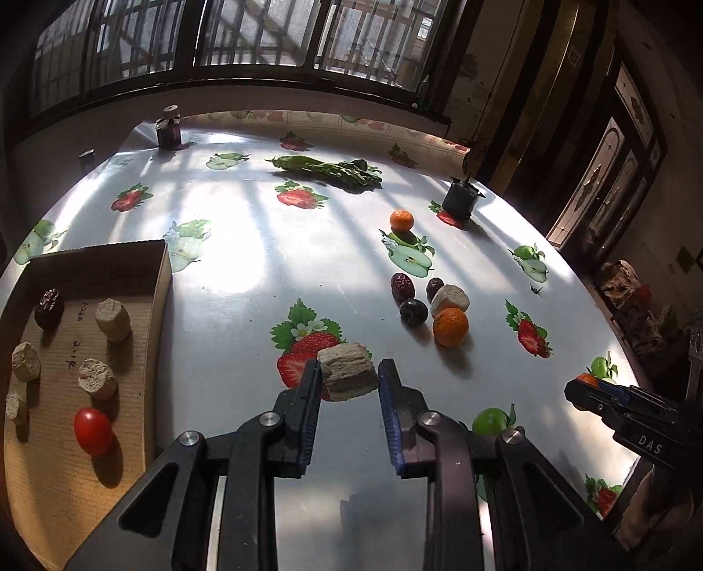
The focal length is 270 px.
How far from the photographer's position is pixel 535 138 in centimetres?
93.0

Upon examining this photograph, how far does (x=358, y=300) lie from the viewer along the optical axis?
0.825 feet

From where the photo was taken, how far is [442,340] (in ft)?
0.738

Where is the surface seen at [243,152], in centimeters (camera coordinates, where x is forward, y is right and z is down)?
(44.5, -20.8, -28.0)

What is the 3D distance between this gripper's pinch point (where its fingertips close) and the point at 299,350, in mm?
81

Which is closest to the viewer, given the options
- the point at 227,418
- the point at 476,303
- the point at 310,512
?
the point at 310,512

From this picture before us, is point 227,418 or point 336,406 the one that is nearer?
point 227,418

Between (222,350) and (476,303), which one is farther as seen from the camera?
(476,303)

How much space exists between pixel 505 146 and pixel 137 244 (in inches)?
60.40

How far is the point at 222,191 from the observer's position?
33.0cm

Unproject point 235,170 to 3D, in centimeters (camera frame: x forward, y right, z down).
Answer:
(38.4, -19.0, -20.8)

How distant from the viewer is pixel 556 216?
74.78 inches

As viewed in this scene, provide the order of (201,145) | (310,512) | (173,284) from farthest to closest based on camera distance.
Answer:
(201,145) > (173,284) > (310,512)

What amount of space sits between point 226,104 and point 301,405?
4.201 ft

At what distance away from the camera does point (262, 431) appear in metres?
0.071

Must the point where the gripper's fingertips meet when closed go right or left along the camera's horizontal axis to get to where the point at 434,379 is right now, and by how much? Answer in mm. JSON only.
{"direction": "right", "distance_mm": 71}

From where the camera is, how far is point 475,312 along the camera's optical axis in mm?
282

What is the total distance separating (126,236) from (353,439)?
0.321 metres

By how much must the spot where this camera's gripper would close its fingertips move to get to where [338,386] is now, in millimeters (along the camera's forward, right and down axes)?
(-18, -5, 4)

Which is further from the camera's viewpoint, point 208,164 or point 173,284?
point 208,164

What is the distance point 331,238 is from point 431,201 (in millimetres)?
260

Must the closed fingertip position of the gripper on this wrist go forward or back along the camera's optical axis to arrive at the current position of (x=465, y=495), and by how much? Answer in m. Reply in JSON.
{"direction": "back", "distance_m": 0.084}

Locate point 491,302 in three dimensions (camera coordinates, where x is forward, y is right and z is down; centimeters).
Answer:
(30.2, 17.4, 0.8)

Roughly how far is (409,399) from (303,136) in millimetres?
617

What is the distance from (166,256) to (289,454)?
199 millimetres

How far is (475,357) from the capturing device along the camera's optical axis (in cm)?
23.8

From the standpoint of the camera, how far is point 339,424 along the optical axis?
16.9 cm
